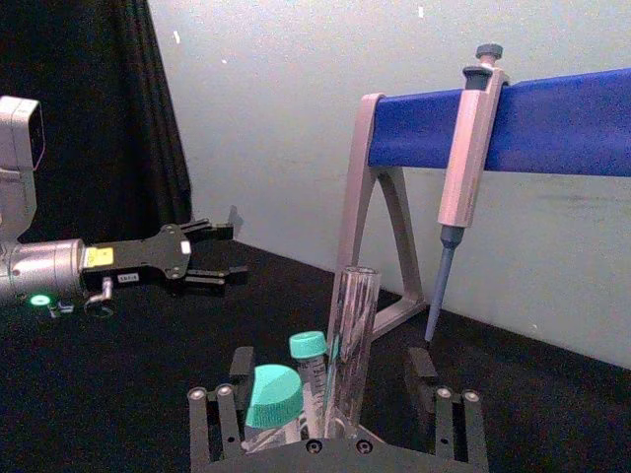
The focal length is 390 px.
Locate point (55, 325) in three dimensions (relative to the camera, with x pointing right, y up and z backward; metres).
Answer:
(-0.362, -0.125, -0.541)

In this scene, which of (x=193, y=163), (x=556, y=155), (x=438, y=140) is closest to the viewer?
(x=556, y=155)

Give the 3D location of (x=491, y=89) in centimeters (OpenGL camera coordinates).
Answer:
(13.1, 10.9, -28.4)

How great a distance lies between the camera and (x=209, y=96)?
2.719ft

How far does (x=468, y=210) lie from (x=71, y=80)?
3.061 ft

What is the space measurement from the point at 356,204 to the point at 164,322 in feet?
1.032

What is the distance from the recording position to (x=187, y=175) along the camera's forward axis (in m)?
0.995

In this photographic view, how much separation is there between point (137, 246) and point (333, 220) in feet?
1.100

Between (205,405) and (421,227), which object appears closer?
(205,405)

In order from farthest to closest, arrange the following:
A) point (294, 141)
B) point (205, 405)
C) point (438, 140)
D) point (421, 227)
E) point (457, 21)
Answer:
point (294, 141)
point (421, 227)
point (457, 21)
point (438, 140)
point (205, 405)

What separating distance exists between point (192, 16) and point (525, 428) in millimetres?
888

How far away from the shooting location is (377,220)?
574mm

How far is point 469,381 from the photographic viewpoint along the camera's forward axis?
0.372 metres

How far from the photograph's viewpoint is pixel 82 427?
0.340 metres

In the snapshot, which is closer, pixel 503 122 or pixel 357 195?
pixel 503 122

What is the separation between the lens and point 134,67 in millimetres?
913

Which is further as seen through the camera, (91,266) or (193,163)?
(193,163)

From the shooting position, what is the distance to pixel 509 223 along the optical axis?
0.430 m

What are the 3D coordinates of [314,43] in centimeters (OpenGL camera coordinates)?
(0.1, 28.9, -57.7)

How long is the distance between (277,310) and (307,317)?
48mm

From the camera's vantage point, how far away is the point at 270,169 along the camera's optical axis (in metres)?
0.738

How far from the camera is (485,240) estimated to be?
0.455 metres

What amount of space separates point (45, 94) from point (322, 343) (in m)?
0.921
